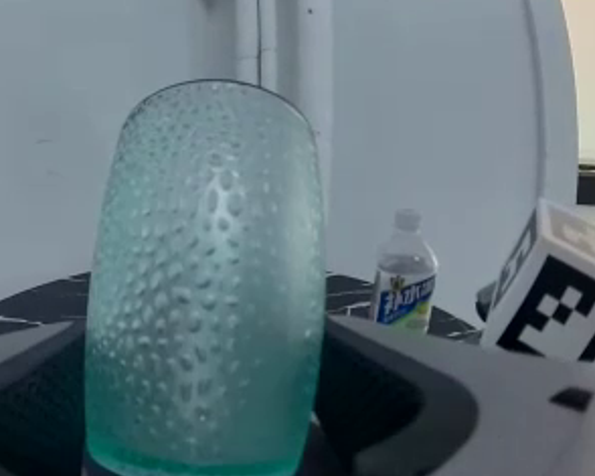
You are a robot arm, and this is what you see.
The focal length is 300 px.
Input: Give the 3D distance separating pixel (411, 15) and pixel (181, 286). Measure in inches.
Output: 37.8 in
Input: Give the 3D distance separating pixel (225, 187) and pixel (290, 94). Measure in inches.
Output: 28.6 in
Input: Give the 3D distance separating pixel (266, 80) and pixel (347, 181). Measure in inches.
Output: 14.5 in
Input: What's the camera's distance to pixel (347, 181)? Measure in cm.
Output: 90.1 cm
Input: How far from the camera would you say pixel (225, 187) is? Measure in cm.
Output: 6.9 cm
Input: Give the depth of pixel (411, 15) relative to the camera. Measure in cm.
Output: 72.2 cm
